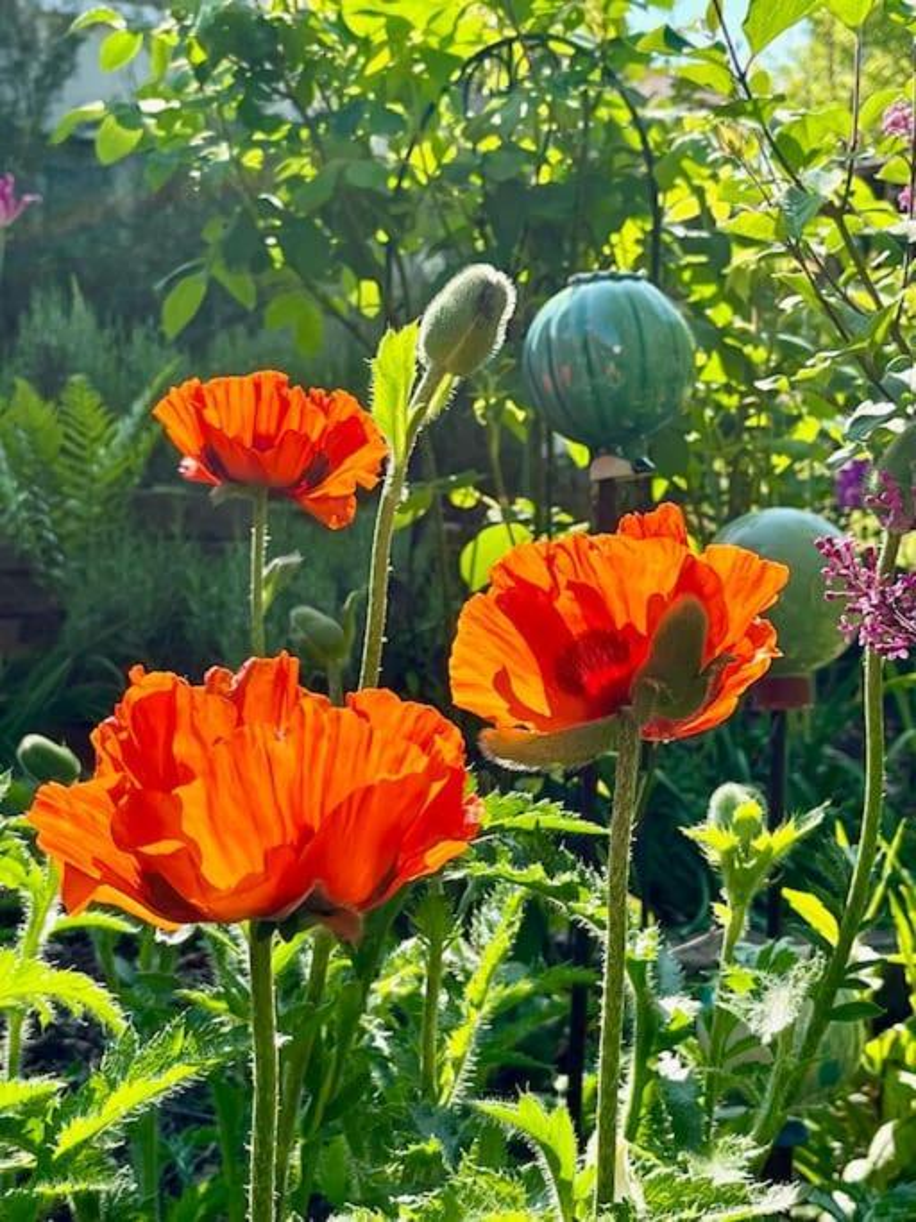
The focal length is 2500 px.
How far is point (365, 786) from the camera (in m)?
0.72
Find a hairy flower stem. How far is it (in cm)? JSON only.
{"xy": [856, 886], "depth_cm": 100.7}
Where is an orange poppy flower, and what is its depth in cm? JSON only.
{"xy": [256, 800], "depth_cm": 71.4}
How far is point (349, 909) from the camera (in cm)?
73.7
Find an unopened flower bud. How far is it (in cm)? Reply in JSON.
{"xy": [467, 321], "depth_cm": 94.7}
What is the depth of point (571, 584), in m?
0.79
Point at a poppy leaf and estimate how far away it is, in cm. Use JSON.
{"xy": [394, 385], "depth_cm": 91.7}
